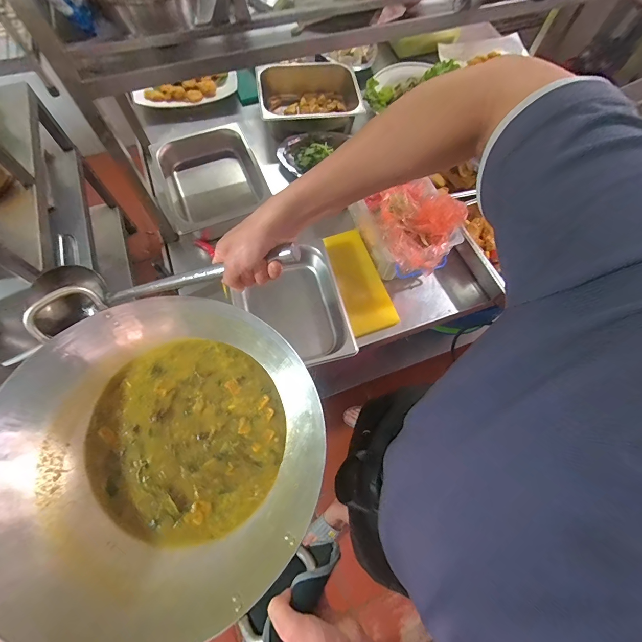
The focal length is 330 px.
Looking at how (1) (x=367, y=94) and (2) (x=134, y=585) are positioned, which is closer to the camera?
(2) (x=134, y=585)

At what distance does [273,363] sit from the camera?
2.041 feet

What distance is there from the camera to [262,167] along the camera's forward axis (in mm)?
1101

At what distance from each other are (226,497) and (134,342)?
0.329 m

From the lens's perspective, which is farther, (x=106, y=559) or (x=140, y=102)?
(x=140, y=102)

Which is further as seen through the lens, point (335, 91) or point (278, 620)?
point (335, 91)

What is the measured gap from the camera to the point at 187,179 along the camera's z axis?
107.5 cm

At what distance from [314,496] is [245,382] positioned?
0.238 metres

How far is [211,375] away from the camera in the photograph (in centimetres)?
62.8

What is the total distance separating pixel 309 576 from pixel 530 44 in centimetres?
166.8

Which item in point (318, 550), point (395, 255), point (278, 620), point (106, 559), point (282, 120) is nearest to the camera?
point (278, 620)

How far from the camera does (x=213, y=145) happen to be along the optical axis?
37.71 inches

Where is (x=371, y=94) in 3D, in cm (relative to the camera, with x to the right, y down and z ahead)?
(16.3, -72.9, 106.4)

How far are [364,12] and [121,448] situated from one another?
889mm

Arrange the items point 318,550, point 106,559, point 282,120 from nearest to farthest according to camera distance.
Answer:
point 318,550, point 106,559, point 282,120

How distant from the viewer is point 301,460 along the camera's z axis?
55.0cm

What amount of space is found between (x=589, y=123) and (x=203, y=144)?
0.967 m

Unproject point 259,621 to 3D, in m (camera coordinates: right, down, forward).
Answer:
(-0.074, 0.363, 0.400)

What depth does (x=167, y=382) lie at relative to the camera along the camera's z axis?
0.620 meters

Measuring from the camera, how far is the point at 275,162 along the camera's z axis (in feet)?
3.657

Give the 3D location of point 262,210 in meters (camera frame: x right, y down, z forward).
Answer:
(-0.067, -0.128, 0.382)

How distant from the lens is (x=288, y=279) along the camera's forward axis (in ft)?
2.875

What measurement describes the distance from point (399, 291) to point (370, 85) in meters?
0.703
